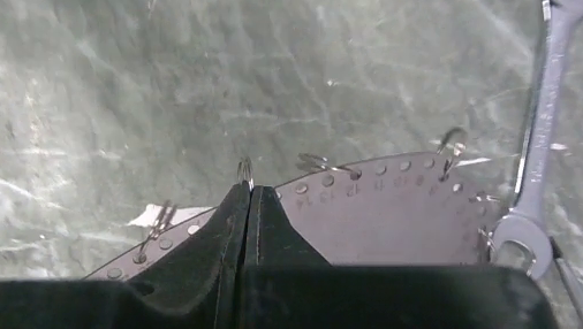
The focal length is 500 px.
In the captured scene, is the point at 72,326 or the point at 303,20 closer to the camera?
the point at 72,326

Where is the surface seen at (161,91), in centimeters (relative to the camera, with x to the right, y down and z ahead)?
(-6.1, -3.4, 23.0)

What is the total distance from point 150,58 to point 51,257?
100 mm

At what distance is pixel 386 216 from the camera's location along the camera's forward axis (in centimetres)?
23.9

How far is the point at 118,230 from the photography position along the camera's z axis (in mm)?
222

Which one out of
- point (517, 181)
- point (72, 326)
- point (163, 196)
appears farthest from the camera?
point (517, 181)

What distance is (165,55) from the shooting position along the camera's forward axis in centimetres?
23.2

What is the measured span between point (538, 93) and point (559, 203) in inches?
2.17

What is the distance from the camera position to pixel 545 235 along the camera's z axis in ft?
0.795

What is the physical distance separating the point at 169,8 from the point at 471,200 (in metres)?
0.172

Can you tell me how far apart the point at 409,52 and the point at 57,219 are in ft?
0.603

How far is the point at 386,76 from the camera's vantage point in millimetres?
245

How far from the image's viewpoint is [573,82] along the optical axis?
25.8 cm

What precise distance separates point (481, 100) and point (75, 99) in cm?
19.5

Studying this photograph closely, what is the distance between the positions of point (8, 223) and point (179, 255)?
163 millimetres

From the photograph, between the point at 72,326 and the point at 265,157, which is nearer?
the point at 72,326

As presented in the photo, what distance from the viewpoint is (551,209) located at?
25.0cm

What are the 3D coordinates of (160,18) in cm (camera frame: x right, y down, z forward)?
(-6.3, -7.0, 23.4)

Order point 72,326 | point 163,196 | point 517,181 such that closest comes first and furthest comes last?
point 72,326, point 163,196, point 517,181

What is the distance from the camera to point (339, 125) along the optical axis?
0.240 metres

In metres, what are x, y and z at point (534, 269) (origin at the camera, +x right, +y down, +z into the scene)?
(0.113, 0.049, 0.240)

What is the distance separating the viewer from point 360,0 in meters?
0.247
